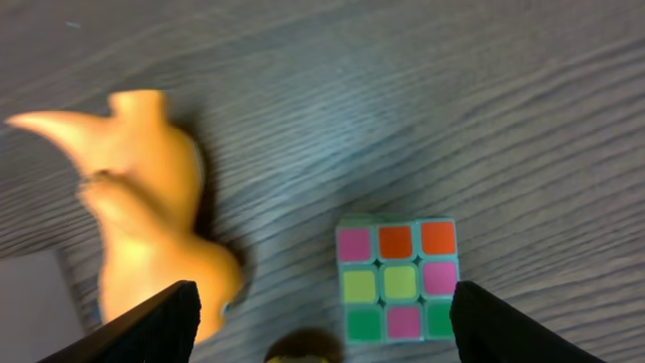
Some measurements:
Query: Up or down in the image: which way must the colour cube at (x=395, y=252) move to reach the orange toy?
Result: Up.
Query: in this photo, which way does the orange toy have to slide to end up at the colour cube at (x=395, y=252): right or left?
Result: Right.
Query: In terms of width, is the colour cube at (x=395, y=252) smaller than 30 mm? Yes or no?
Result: No.
